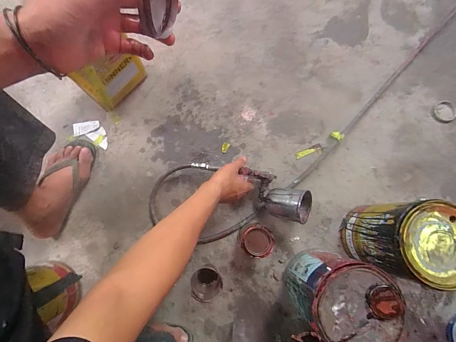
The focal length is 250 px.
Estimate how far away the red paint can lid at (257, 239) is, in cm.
55.5
